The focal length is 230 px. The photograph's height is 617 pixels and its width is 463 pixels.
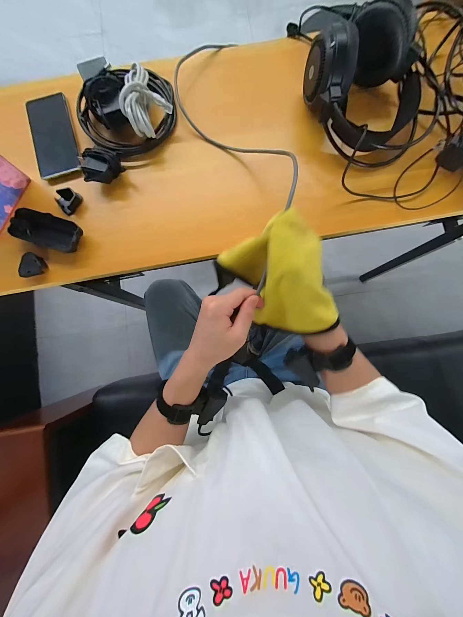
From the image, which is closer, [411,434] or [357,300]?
[411,434]

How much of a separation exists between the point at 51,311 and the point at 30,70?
5.634ft

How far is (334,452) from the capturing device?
0.869 feet

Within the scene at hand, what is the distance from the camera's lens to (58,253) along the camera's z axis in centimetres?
38.6

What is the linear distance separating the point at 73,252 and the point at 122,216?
10.9 cm

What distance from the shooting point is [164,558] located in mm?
180

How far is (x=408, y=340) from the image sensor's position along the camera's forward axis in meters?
0.76

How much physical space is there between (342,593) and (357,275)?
1.11 meters

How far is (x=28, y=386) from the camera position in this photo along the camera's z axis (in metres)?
0.94

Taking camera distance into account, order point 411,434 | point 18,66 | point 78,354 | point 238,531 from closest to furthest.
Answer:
point 238,531 < point 411,434 < point 78,354 < point 18,66

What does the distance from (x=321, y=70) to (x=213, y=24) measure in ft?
5.37

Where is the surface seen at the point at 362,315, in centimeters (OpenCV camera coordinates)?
(64.6, 3.5, 112.9)

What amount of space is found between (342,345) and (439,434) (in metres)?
0.15

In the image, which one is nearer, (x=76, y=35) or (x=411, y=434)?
(x=411, y=434)

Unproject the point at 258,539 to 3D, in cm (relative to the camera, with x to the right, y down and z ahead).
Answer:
(2.2, 18.5, 18.3)

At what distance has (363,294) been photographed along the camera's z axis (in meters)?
1.11

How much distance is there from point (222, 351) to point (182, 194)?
1.081ft

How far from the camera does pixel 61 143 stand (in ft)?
1.33

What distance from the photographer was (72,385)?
102.9 cm

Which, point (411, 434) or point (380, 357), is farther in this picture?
point (380, 357)

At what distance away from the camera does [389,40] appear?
350 millimetres

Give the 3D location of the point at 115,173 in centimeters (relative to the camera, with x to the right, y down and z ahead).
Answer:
(-19.5, -22.6, 38.5)

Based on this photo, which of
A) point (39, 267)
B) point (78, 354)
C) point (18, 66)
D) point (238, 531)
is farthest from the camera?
point (18, 66)
